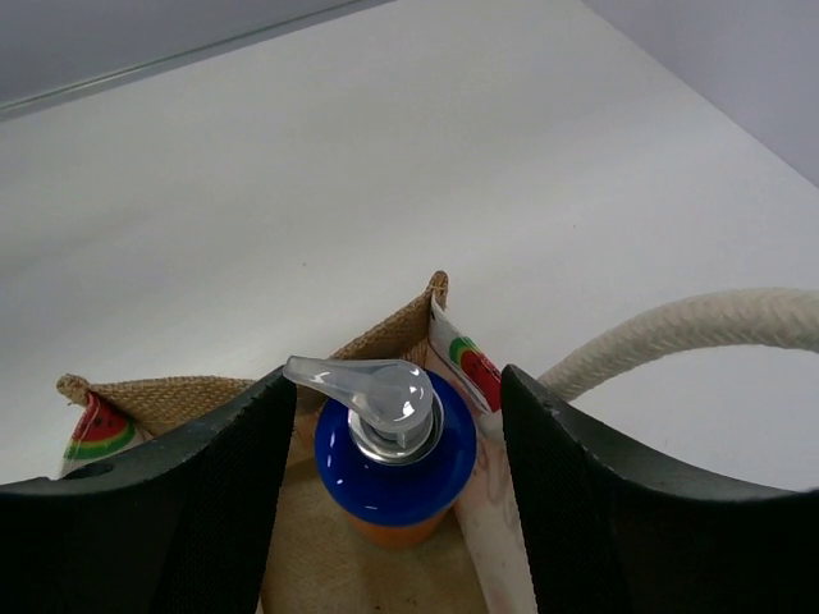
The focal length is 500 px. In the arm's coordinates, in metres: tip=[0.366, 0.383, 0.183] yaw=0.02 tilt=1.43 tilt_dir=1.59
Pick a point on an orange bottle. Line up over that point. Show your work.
Orange bottle: pixel (396, 450)
Where the gripper would land: (396, 379)
Error right in the picture: about 0.000 m
Error up in the picture: about -0.017 m
Picture right, in the arm's axes = (cos(yaw), sin(yaw)) = (cos(0.02), sin(0.02)) = (1.000, 0.020)
Picture up, in the arm's axes = (-sin(yaw), cos(yaw)) = (-0.020, 1.000)
Move = error right * picture right + error up * picture up = 0.000 * (1.000, 0.020) + (-0.017) * (-0.020, 1.000) = (0.000, -0.017) m
New position = tip + move = (0.366, 0.383) + (0.000, -0.017) = (0.366, 0.366) m
Length of the move = sqrt(0.000^2 + (-0.017)^2) = 0.017 m
Lined up to begin with (within 0.02 m)? 0.017 < 0.02, so yes
